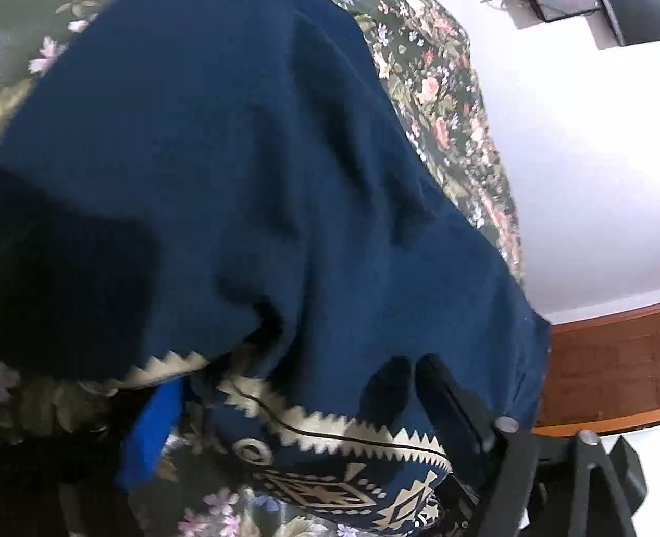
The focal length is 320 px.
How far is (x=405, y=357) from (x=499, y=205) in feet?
1.76

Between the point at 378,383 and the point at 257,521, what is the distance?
9.1cm

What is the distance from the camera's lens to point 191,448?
0.10m

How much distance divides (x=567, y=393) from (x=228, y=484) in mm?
2211

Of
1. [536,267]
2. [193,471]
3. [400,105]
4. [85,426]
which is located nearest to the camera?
[85,426]

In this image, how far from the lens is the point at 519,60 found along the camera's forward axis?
0.91 metres

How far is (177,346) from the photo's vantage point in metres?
0.07

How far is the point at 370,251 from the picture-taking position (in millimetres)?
105

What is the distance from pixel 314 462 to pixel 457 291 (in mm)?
90

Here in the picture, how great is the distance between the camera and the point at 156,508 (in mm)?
84

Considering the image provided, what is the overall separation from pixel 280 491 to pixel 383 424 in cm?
4.8

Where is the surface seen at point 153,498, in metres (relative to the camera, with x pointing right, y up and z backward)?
(-0.065, -0.088, -0.085)

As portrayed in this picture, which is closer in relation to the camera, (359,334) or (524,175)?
(359,334)

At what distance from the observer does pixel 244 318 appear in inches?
3.29

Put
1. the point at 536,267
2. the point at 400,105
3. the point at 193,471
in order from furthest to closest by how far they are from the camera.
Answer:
the point at 536,267, the point at 400,105, the point at 193,471

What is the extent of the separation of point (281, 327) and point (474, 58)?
1.38 metres

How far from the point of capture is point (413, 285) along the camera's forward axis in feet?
0.39

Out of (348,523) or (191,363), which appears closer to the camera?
(191,363)

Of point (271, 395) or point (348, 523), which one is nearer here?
point (271, 395)

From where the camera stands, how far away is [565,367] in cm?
162.5

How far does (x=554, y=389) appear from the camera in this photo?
5.182 feet

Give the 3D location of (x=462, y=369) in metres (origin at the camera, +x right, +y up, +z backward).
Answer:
(0.062, -0.046, -0.134)

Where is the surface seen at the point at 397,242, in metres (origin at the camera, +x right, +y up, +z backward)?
(0.025, 0.010, -0.119)
